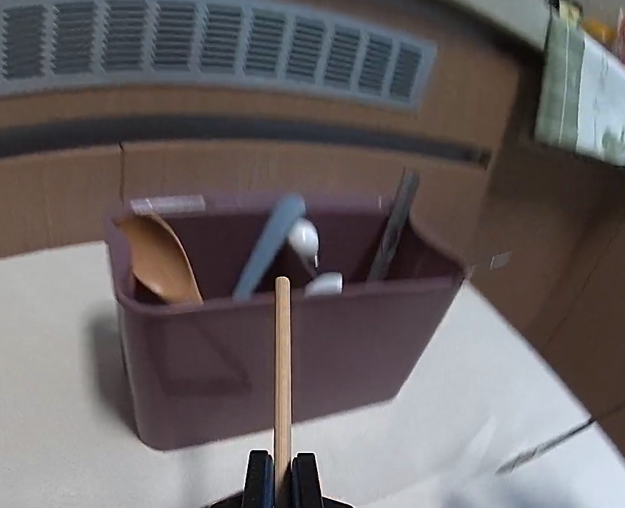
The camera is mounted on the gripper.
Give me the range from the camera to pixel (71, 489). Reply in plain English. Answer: It's roughly 17.6 cm from the lens.
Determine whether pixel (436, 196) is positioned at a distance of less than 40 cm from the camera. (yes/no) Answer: no
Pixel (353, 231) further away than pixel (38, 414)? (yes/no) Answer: yes
